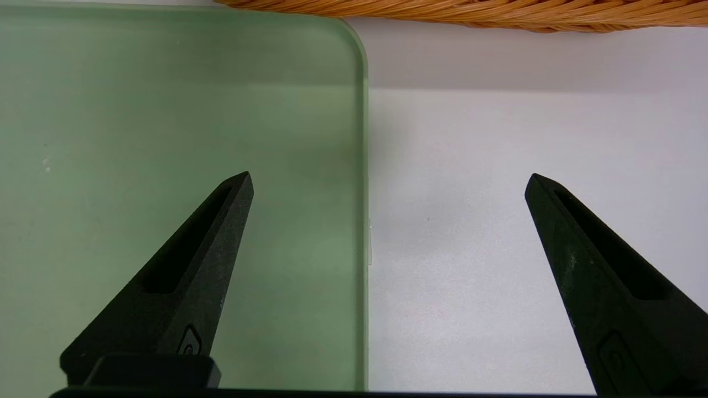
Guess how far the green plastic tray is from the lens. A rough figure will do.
I'd say 23 cm.

